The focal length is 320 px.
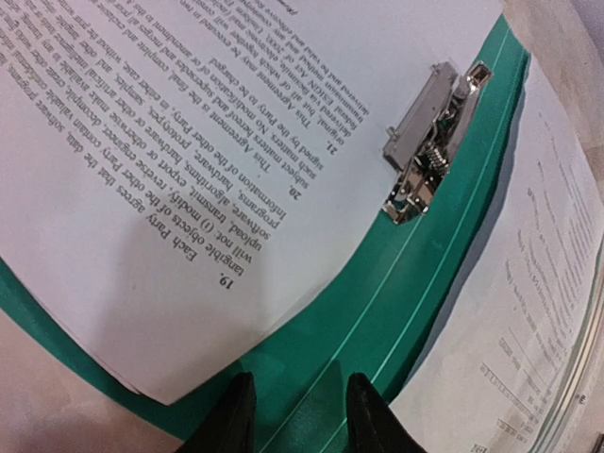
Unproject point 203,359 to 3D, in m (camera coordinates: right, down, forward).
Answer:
(-0.029, 0.042, 0.089)

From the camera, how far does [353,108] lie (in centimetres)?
11.2

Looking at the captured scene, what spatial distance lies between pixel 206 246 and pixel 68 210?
0.04m

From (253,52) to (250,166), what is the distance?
0.04 metres

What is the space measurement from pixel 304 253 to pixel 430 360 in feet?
0.26

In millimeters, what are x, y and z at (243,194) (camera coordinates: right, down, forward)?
(-17, -8, 94)

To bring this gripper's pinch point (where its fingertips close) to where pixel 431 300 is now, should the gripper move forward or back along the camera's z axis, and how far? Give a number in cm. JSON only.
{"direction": "forward", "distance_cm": 3.5}

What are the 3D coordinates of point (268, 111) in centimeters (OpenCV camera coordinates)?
(-1.0, -3.5, 9.9)

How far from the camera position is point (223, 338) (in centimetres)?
9.1

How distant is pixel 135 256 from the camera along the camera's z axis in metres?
0.08

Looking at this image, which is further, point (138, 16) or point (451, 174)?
point (451, 174)

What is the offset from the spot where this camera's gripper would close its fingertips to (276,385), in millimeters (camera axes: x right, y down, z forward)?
(-8, 3, 7)

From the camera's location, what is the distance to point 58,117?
7.2 centimetres

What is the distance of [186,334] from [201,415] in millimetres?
32

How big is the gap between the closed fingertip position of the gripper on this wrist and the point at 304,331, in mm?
19

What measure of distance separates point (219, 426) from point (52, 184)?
0.08 m

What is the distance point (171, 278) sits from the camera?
8.5 cm

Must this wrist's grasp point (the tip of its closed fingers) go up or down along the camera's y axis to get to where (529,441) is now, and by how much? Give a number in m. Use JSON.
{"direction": "down", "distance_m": 0.132}

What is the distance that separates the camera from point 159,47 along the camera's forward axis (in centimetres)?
8.5

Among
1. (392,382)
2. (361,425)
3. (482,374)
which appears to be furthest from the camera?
(482,374)

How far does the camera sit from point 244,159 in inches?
3.73

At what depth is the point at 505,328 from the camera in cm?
15.1

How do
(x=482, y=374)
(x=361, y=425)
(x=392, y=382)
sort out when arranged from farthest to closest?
1. (x=482, y=374)
2. (x=392, y=382)
3. (x=361, y=425)

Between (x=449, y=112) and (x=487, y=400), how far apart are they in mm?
160

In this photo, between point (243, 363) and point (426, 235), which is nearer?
point (243, 363)

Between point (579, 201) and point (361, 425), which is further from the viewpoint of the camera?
point (579, 201)

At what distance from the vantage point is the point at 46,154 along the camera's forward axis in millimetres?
70
